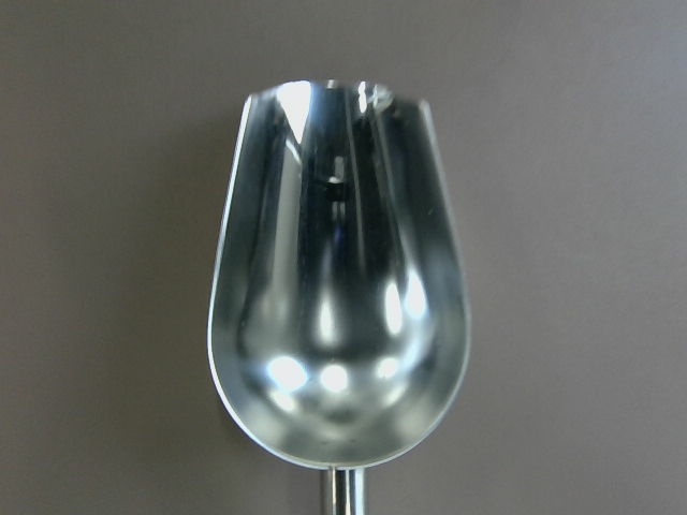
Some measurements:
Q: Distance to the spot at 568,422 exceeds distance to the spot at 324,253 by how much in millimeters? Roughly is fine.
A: Depth difference is 47 millimetres.
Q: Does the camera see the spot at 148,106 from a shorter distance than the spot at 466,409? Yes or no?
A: yes
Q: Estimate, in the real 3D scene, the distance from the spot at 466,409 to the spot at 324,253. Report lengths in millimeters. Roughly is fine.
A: About 103 millimetres.
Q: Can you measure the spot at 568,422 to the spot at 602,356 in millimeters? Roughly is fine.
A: Close to 34 millimetres.
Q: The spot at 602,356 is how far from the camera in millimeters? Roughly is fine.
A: Somewhere near 226 millimetres.
